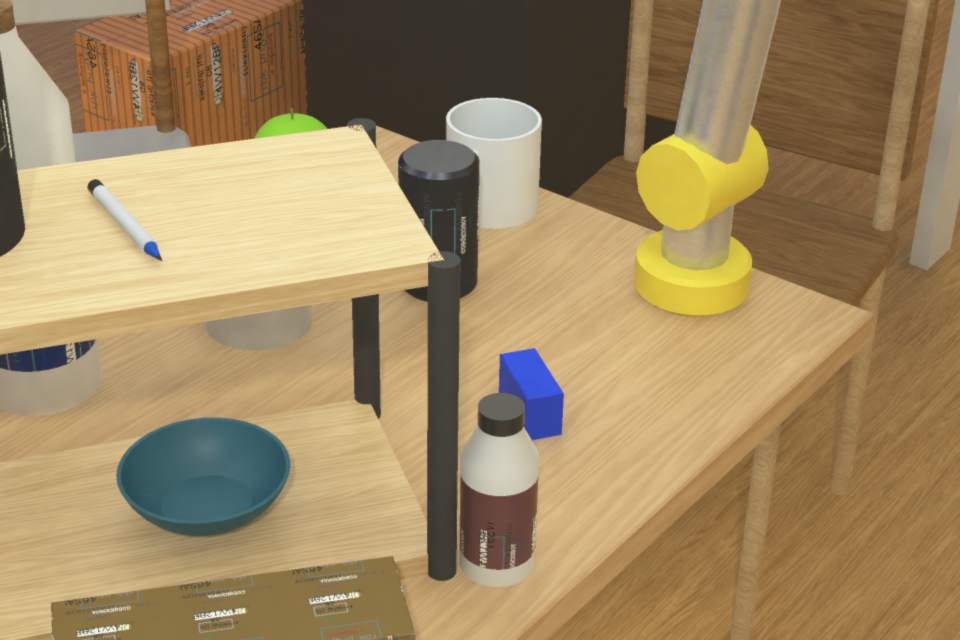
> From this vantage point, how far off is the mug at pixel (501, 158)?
about 1.52 m
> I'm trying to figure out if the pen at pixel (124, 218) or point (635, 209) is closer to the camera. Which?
the pen at pixel (124, 218)
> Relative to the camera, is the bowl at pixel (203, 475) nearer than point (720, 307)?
yes
